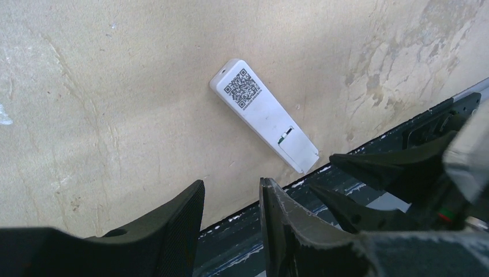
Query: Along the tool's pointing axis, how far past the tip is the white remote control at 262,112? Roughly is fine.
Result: 96 mm
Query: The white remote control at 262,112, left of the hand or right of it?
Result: Right
